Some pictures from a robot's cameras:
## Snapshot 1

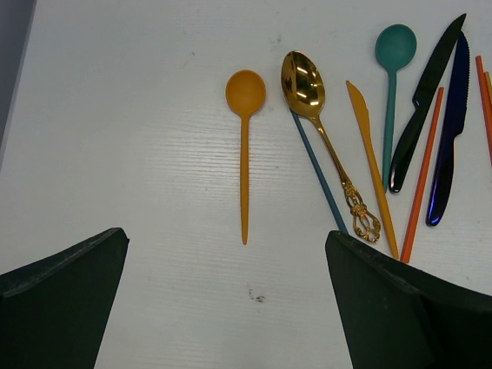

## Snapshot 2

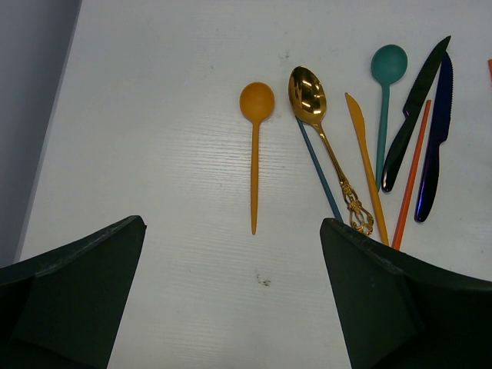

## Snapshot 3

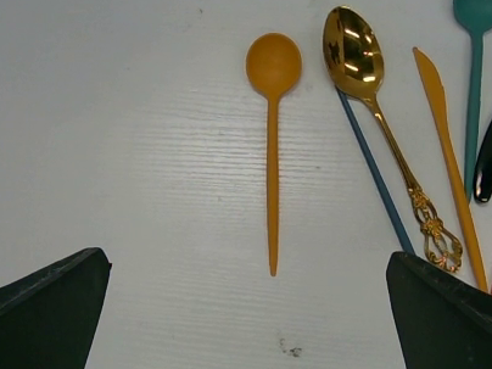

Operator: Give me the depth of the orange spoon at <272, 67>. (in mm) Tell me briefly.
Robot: The orange spoon at <272, 67> sits about 354 mm away.
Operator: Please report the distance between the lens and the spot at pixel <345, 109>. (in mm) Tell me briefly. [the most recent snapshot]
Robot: It's about 353 mm away.
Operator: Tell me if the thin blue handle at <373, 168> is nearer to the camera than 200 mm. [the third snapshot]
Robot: Nope
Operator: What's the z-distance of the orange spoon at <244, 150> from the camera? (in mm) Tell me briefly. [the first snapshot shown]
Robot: Roughly 348 mm.
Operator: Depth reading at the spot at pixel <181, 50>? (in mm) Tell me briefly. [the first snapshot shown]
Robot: About 379 mm from the camera.
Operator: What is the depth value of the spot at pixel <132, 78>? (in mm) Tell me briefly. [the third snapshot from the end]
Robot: That's 374 mm.
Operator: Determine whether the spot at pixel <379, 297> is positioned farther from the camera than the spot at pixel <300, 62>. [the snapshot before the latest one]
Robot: Nope
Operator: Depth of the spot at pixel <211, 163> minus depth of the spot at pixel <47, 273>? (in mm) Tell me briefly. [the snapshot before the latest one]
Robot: Just about 276 mm.
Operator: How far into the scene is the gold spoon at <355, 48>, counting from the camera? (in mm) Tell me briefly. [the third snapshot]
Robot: About 339 mm from the camera.
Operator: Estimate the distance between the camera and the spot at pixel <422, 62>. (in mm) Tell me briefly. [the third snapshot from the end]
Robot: I'd say 366 mm.
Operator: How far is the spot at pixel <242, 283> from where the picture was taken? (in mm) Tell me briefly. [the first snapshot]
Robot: It's about 323 mm away.
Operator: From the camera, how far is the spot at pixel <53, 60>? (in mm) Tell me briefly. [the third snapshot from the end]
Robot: Around 383 mm.
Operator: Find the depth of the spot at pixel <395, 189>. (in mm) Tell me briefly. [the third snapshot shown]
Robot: Approximately 337 mm.
